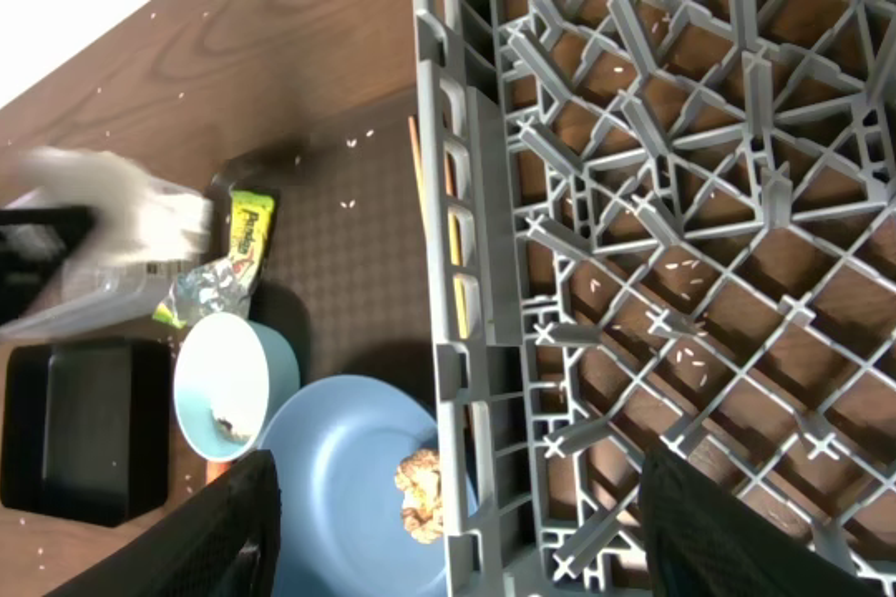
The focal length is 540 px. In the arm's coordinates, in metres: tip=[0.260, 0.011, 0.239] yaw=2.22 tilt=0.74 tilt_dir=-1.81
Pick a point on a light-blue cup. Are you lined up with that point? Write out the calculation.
Light-blue cup: pixel (234, 364)
Going straight down, the gripper lands at: (675, 405)
Gap right in the image ≈ -0.360 m
Gap up in the image ≈ 0.018 m
Image right, in the arm's axes = (cos(yaw), sin(yaw)) = (cos(2.22), sin(2.22)) = (-0.605, 0.797)
Image up, in the arm's axes = (-sin(yaw), cos(yaw)) = (-0.797, -0.605)
Move = gap right × image right + gap up × image up = -0.360 × (-0.605, 0.797) + 0.018 × (-0.797, -0.605) = (0.203, -0.298) m
Goal = tip + move = (0.260, 0.011) + (0.203, -0.298) = (0.463, -0.287) m
Distance to move = √(0.203² + (-0.298)²) = 0.361 m
Lined up (within 0.02 m)? 0.361 ≥ 0.02, so no
